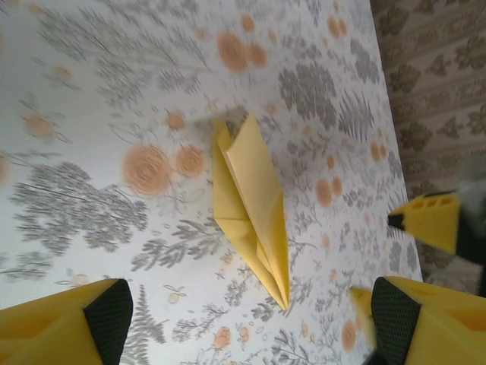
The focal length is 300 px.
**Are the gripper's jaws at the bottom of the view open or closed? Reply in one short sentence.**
The gripper is open, with a wide gap between its jaws.

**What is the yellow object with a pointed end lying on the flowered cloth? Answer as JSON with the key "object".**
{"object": "folded piece of paper"}

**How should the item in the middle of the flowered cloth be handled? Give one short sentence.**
Pinch it lightly along its folded edges so it doesn't get crushed.

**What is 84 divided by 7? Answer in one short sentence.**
84 divided by 7 is 12.

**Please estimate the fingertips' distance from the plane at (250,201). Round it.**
I'd put it at 0.18 meters.

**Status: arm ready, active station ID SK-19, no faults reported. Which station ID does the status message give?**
SK-19

